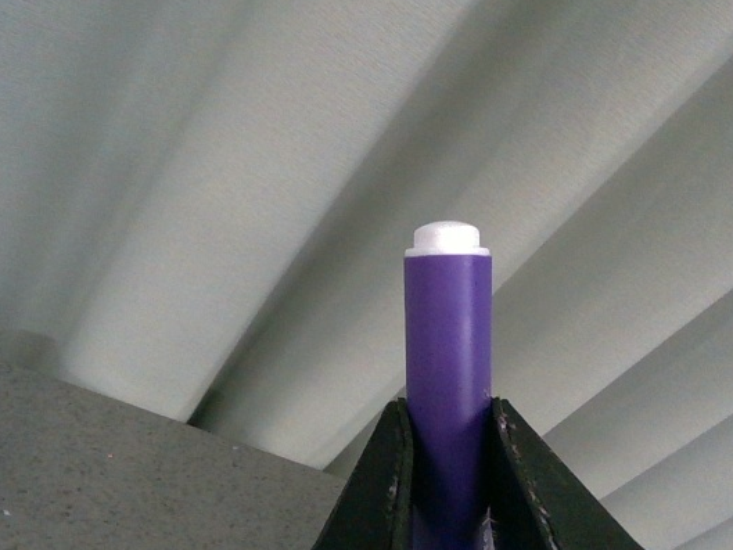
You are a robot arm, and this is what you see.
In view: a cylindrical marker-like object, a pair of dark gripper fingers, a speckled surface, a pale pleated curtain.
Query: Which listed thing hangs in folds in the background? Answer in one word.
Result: Curtain
Query: Depth-wise, how much farther is the surface at <456, 9> than the purple pen near <448, 366>? A rough figure will do.
Result: About 0.17 m.
Query: distance from the purple pen near <448, 366> to the surface at <707, 256>? A rough figure will do.
Result: About 0.36 m.
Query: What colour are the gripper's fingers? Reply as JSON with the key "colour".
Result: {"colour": "black"}
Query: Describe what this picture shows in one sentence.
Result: Two black gripper fingers hold a purple cylindrical object with a white end, like a marker, upright in front of a pale folded curtain and a speckled grey surface.
